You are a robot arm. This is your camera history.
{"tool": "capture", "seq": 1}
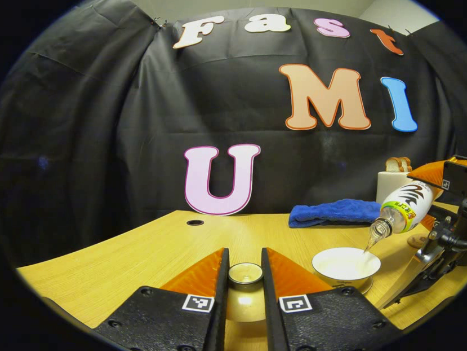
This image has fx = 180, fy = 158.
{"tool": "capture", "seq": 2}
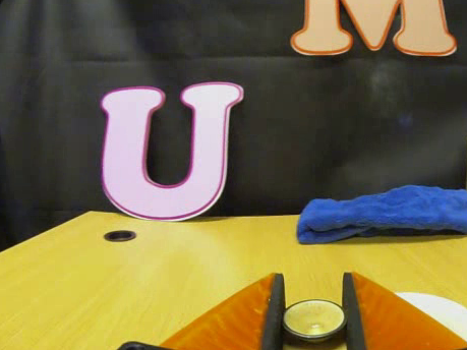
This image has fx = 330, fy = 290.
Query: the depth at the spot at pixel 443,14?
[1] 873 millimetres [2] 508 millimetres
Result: [2]
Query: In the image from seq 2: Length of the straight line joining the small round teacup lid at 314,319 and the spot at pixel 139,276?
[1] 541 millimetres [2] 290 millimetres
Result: [2]
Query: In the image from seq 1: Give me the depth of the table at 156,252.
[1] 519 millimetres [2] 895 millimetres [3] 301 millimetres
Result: [3]
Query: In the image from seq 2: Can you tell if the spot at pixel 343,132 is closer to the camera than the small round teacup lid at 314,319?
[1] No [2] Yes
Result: [1]
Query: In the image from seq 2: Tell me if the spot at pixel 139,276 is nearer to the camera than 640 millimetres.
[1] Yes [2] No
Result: [1]
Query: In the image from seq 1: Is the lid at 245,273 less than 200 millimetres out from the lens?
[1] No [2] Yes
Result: [2]
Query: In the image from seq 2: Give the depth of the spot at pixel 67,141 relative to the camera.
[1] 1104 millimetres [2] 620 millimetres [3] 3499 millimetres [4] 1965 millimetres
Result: [2]
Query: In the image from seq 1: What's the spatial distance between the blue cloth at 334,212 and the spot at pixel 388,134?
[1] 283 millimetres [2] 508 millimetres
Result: [2]
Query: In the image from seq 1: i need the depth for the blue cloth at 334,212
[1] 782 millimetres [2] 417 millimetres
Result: [2]
